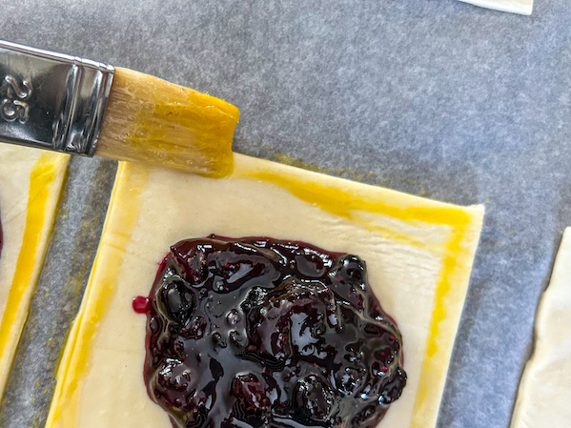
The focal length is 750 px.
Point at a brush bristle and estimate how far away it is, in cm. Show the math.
Position in the image: (166, 126)
Edges: (107, 109), (231, 145)
Span in the image = sqrt((231 - 107)**2 + (145 - 109)**2) = 129 px
Real span ~ 3.6 cm
Depth = focal length * real span / span in the image = 750 * 3.6 / 129 = 20.9 cm
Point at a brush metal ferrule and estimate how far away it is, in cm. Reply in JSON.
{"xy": [27, 95], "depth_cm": 19.3}
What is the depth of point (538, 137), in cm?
24.9
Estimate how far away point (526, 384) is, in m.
0.241
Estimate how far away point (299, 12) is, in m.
0.243
